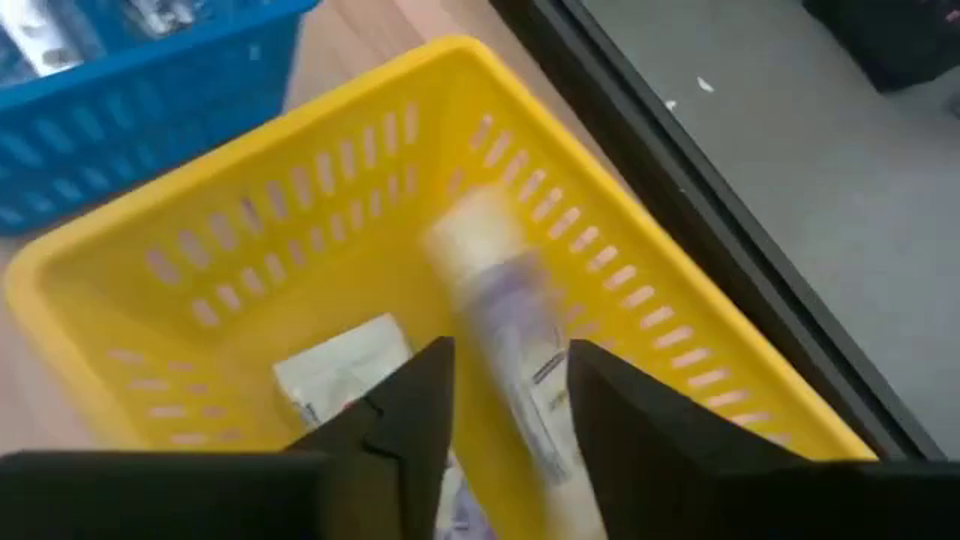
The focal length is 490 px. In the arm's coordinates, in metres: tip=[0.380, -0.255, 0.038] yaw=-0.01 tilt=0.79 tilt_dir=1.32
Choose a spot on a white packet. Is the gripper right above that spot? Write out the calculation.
White packet: pixel (338, 368)
Going straight down, the gripper lands at: (476, 388)
Error right in the image ≈ -0.040 m
Error up in the image ≈ 0.002 m
Image right, in the arm's axes = (cos(yaw), sin(yaw)) = (cos(-0.01), sin(-0.01)) = (1.000, -0.010)
Image up, in the arm's axes = (-sin(yaw), cos(yaw)) = (0.010, 1.000)
Move = error right · image right + error up · image up = -0.040 · (1.000, -0.010) + 0.002 · (0.010, 1.000) = (-0.040, 0.002) m
New position = tip + move = (0.380, -0.255) + (-0.040, 0.002) = (0.340, -0.253) m
Distance to move = √((-0.040)² + 0.002²) = 0.040 m
Lined up (within 0.02 m)? 0.040 ≥ 0.02, so no
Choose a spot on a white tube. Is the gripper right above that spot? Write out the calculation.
White tube: pixel (503, 324)
Going straight down, the gripper lands at: (476, 388)
Error right in the image ≈ 0.005 m
Error up in the image ≈ 0.016 m
Image right, in the arm's axes = (cos(yaw), sin(yaw)) = (cos(-0.01), sin(-0.01)) = (1.000, -0.010)
Image up, in the arm's axes = (-sin(yaw), cos(yaw)) = (0.010, 1.000)
Move = error right · image right + error up · image up = 0.005 · (1.000, -0.010) + 0.016 · (0.010, 1.000) = (0.005, 0.016) m
New position = tip + move = (0.380, -0.255) + (0.005, 0.016) = (0.385, -0.239) m
Distance to move = √(0.005² + 0.016²) = 0.017 m
Lined up (within 0.02 m)? 0.017 < 0.02, so yes
